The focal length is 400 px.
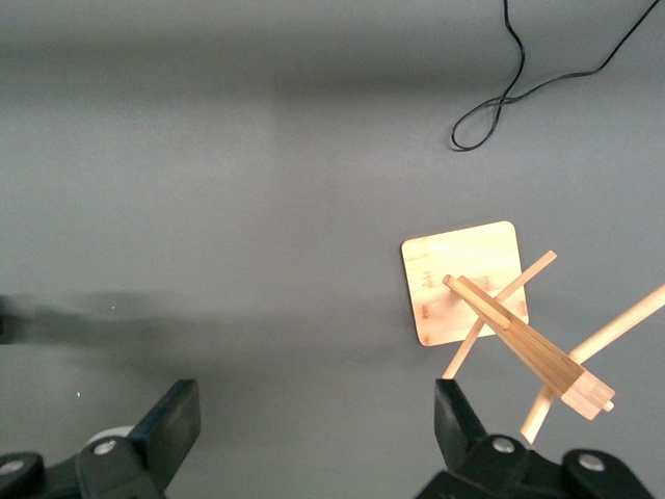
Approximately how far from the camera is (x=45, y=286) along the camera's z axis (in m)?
0.627

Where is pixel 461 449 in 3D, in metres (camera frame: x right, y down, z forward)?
(0.037, 0.057, 0.115)

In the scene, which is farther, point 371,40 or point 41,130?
point 41,130

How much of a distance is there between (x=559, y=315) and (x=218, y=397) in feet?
1.752

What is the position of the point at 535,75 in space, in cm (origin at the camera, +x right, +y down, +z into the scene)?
(27.5, -24.1, 54.7)

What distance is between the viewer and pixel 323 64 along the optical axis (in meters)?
0.562

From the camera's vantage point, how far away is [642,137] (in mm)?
549

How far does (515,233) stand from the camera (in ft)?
1.887

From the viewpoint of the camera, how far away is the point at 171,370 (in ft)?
2.075

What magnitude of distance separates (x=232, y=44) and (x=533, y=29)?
1.364 feet

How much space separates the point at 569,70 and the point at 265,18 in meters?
0.426

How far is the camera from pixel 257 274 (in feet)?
1.985

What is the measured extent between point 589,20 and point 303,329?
22.97 inches

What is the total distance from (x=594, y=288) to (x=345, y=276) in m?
0.363

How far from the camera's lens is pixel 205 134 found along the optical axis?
583 mm

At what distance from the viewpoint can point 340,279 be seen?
59.9 centimetres

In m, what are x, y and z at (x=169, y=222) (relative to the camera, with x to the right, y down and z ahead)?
(-0.249, -0.042, 0.603)

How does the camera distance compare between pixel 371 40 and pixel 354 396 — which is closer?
pixel 371 40

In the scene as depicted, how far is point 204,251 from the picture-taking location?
23.81 inches

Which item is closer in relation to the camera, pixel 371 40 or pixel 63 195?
pixel 371 40

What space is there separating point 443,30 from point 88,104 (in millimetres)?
520
